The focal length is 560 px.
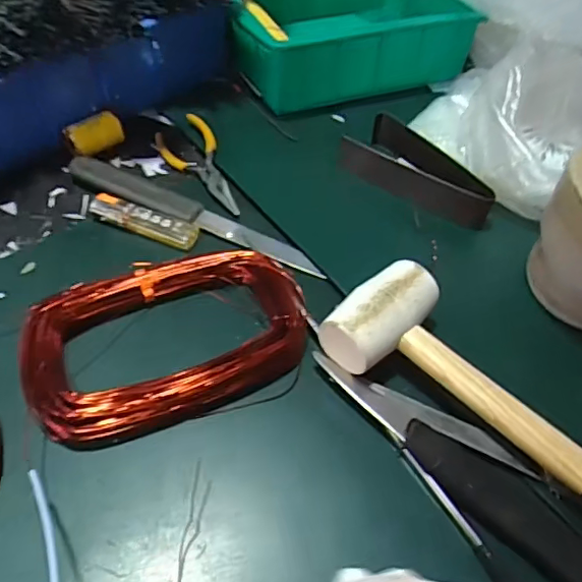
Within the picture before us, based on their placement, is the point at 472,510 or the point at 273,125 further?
the point at 273,125

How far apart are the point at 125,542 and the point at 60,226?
255 millimetres

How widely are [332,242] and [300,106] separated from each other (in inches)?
5.59

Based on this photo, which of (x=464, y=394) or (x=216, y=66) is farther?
(x=216, y=66)

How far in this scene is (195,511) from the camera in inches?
12.42

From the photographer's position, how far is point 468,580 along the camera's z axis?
1.012 ft

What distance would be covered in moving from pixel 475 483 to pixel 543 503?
4.2 cm

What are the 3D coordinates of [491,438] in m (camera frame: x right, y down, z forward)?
(0.122, 0.089, 0.344)

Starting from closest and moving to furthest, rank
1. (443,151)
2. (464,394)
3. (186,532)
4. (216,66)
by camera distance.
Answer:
(186,532) → (464,394) → (443,151) → (216,66)

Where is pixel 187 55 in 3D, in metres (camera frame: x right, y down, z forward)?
(-0.101, -0.231, 0.554)

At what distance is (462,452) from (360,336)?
0.298ft

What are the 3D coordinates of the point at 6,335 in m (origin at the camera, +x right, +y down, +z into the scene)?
(-0.193, 0.030, 0.384)

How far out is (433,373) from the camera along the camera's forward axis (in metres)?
0.35

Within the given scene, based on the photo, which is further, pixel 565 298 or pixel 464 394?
pixel 565 298

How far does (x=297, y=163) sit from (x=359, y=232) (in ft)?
0.28

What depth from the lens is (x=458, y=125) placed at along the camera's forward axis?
502 millimetres

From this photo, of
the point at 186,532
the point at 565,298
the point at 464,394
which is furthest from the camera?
the point at 565,298

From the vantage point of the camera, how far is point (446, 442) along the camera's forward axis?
336 mm

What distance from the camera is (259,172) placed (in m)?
0.54

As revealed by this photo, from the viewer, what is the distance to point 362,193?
1.651 feet

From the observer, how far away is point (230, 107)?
1.794 feet

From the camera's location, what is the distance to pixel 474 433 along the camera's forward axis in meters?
0.35

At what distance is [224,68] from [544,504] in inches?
19.03
